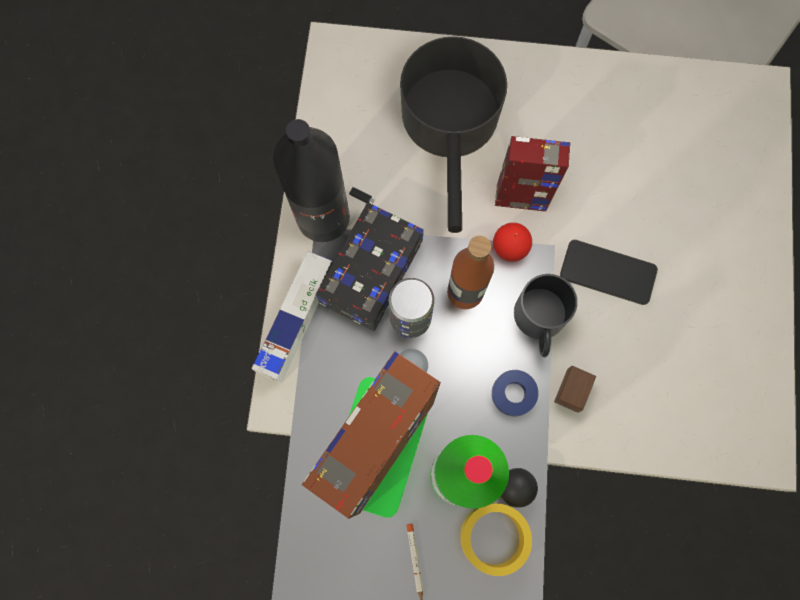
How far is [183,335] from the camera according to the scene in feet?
7.100

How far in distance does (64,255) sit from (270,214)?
60.3cm

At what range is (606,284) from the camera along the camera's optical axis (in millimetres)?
1226

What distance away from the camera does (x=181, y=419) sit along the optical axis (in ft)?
6.913

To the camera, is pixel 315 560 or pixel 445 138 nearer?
pixel 315 560

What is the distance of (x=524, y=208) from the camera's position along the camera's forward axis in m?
1.262

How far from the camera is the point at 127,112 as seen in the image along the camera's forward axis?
2333 millimetres

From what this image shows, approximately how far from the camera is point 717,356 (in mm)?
1205

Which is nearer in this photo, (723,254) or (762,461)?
(762,461)

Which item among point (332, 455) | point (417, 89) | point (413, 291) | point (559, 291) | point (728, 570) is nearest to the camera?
point (332, 455)

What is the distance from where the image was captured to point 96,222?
2247 millimetres

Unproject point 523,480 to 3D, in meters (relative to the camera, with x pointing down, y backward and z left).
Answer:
(0.259, -1.106, -0.178)

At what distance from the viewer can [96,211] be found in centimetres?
225.6

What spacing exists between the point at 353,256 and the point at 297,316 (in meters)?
0.125

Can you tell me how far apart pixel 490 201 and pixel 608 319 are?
27.0 cm

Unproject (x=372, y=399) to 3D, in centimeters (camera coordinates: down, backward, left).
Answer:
(9.6, -74.5, 2.7)

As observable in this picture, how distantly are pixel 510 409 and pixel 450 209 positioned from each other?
0.315 m
